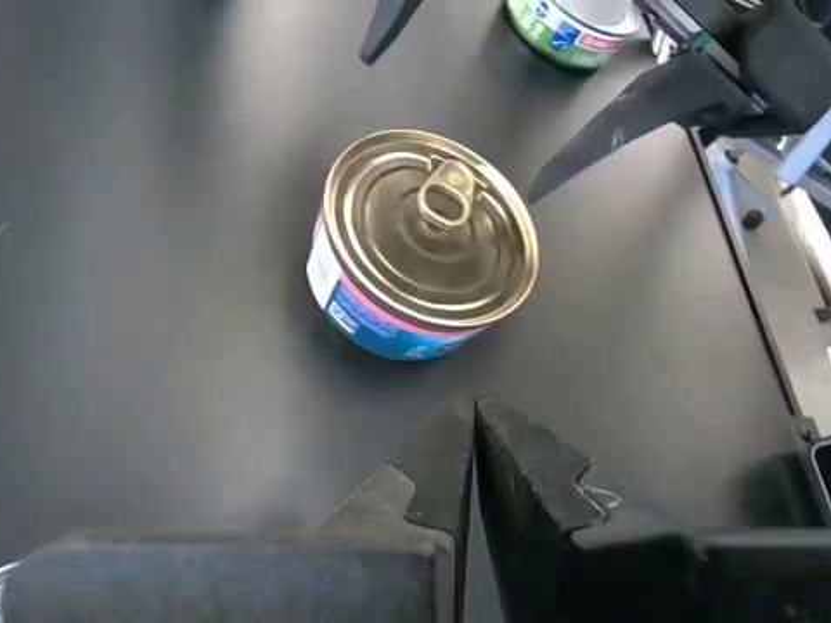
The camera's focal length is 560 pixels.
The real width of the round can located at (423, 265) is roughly 0.082 m.
